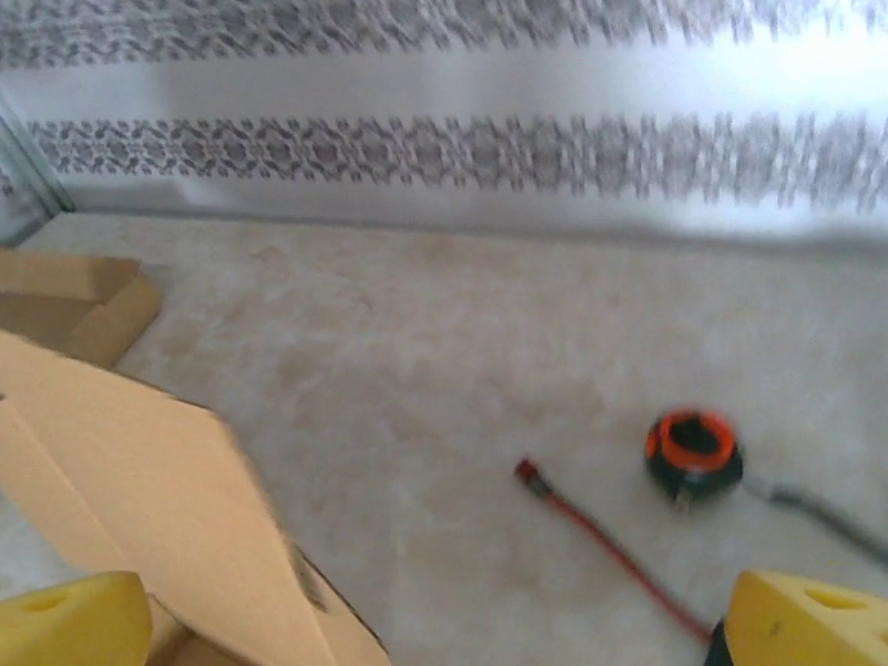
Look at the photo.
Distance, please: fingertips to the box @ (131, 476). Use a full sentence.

Measured at the fingertips, my distance to the box @ (131, 476) is 6.8 inches.

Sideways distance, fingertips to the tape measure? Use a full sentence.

Taken left-right from the claw, the tape measure is located 6.1 inches right.

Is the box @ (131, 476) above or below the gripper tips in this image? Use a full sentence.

The box @ (131, 476) appears above the gripper tips in the image.

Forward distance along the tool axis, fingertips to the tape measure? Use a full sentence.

Looking down the gripper's axis, the fingertips are behind the tape measure by 9.4 inches.

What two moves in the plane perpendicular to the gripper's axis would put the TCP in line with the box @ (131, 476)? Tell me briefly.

Shift 4.5 inches left and 2.3 inches down.

